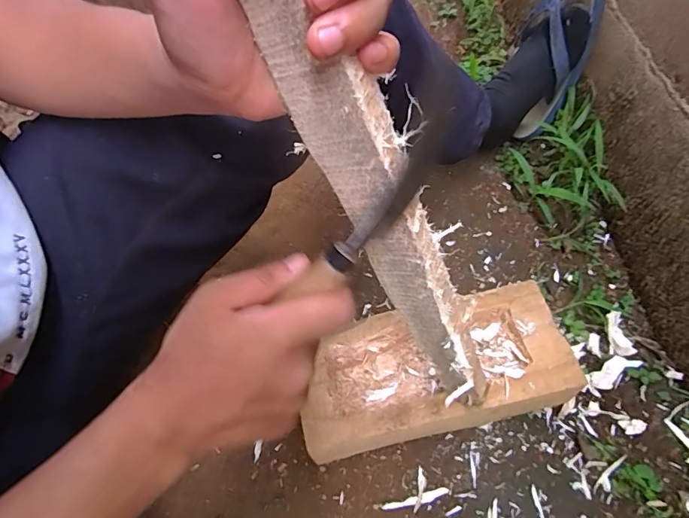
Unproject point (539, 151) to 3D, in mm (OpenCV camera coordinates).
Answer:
(280, -154, 643)

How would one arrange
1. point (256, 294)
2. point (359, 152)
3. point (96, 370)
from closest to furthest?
1. point (359, 152)
2. point (256, 294)
3. point (96, 370)

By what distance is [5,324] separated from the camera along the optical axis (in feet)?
0.868

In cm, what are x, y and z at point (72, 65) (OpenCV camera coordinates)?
(-15.5, -11.0, 25.5)

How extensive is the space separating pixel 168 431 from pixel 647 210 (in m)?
0.509

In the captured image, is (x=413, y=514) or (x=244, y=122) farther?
(x=413, y=514)

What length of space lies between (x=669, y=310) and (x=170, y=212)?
485mm

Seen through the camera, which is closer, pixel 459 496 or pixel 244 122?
pixel 244 122

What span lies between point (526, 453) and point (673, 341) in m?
0.193

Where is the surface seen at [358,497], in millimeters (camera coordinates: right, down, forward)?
(13, 224, 421)

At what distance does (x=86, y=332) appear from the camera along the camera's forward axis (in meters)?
0.332

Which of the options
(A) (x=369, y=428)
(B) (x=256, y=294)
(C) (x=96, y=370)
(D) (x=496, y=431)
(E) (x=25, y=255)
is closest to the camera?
(B) (x=256, y=294)

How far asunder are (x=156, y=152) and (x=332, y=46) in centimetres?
17.1

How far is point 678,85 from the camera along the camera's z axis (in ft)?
1.401

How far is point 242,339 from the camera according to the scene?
0.233 metres

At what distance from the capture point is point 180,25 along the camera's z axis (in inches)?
7.30

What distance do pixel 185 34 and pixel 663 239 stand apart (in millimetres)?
486

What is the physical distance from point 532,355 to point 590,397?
98 millimetres

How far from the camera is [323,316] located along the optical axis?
0.244 metres

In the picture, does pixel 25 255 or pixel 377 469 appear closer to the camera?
pixel 25 255

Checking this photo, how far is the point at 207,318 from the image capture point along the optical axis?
241 millimetres

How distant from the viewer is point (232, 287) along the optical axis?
251 millimetres

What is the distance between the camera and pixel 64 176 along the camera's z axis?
0.303 metres
